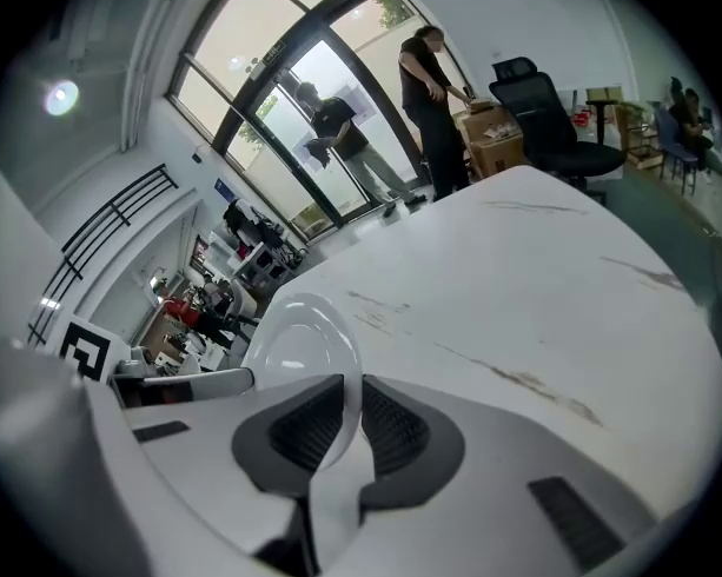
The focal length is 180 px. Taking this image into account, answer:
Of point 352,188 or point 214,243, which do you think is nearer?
point 352,188

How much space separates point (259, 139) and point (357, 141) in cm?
185.3

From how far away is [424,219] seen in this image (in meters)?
0.300

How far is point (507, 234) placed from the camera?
0.177 metres

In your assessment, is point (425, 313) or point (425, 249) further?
point (425, 249)

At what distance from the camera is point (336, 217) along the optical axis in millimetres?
2918

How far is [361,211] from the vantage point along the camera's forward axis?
2793 millimetres

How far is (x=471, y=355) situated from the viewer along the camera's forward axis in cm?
13.2

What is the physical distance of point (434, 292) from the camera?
19.7 centimetres

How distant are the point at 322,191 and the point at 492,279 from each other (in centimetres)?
306.5

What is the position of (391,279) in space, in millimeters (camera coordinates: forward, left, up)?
(253, -44, 13)

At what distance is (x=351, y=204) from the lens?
2.758 m

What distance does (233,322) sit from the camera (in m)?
1.145

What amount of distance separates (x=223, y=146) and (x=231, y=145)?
15.9cm

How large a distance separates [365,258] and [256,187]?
3.602 meters

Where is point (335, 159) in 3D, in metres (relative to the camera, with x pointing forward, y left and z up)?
(2.228, 0.364, 1.868)

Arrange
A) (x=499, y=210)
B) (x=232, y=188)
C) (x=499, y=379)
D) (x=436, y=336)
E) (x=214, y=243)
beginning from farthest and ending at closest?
(x=214, y=243) > (x=232, y=188) > (x=499, y=210) > (x=436, y=336) > (x=499, y=379)

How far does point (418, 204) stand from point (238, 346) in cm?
243.6

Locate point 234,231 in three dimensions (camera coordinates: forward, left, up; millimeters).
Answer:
(2666, 2225, 1016)

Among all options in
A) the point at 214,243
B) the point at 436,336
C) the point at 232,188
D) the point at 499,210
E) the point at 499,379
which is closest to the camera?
the point at 499,379

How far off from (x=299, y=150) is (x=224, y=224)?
209.5cm

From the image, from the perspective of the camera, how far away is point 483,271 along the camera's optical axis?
172 mm
